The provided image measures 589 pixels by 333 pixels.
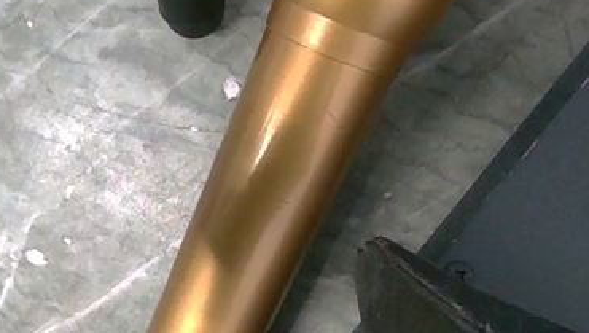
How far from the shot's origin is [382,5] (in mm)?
159

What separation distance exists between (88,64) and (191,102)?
39 mm

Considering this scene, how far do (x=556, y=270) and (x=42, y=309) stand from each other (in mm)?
170

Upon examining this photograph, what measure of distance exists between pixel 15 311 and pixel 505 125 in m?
0.18

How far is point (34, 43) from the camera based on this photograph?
0.23 metres

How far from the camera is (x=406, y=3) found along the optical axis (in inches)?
6.27

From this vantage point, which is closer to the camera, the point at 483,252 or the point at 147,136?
the point at 483,252

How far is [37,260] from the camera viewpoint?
0.777ft

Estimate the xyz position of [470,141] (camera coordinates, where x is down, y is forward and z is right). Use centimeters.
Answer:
(-0.7, 19.9, 4.7)

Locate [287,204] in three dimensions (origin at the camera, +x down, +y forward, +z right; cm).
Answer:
(1.0, 17.8, -0.3)

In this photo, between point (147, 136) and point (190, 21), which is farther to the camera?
point (147, 136)

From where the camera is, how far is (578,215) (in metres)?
0.15

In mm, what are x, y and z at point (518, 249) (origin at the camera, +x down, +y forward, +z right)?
(18, 157, 47)

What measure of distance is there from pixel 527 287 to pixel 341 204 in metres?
0.07

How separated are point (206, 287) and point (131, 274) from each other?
0.05m

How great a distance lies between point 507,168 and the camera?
0.525ft

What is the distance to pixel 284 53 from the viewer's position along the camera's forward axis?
169mm

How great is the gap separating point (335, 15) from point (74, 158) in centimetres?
11.2

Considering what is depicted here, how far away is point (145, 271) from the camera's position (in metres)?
0.23

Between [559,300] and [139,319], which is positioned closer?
[559,300]

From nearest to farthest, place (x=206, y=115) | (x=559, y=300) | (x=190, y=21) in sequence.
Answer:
(x=559, y=300)
(x=190, y=21)
(x=206, y=115)

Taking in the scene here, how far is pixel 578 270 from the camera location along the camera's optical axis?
15.5 cm

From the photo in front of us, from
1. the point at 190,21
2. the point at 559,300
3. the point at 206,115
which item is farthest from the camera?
the point at 206,115
